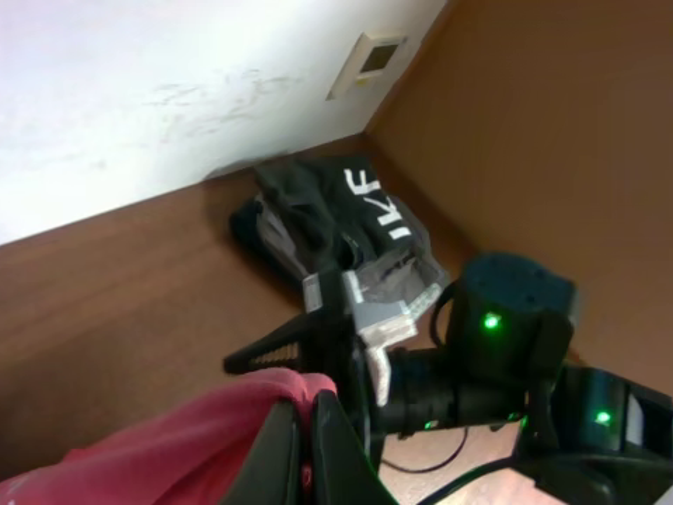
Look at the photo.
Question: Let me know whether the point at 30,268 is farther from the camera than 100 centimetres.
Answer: No

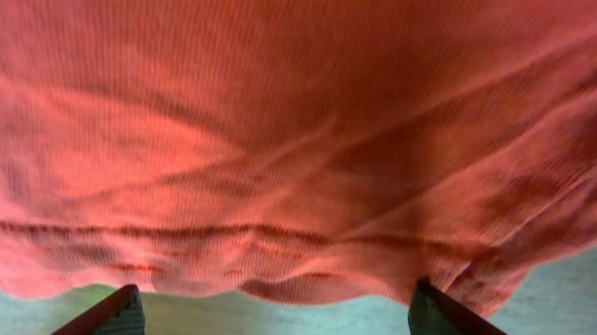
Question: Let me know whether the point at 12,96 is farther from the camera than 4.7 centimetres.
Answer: Yes

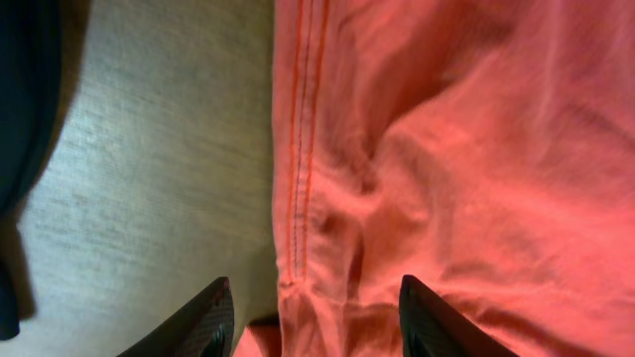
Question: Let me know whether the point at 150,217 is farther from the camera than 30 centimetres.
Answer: No

